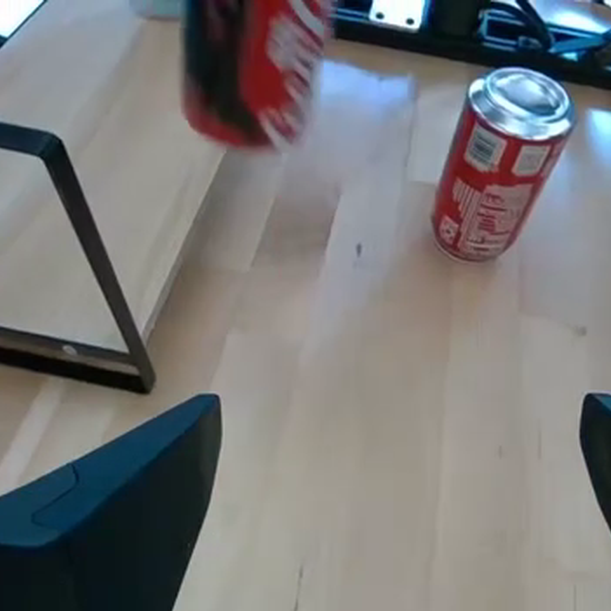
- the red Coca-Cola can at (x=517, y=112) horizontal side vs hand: right
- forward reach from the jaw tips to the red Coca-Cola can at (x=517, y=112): 243mm
